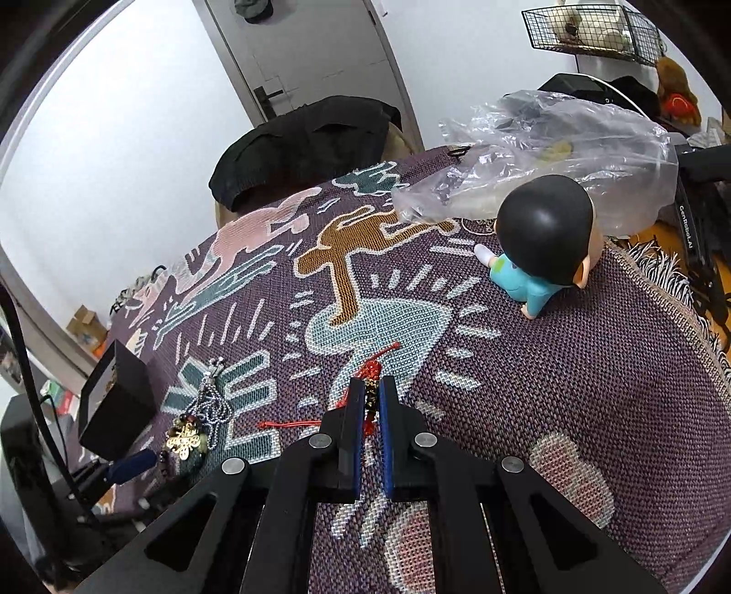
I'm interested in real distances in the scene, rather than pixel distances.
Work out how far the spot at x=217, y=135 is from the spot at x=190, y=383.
about 161.6 cm
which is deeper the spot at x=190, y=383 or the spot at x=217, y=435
the spot at x=190, y=383
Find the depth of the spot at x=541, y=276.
about 13.3 cm
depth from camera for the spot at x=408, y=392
about 16.4 cm
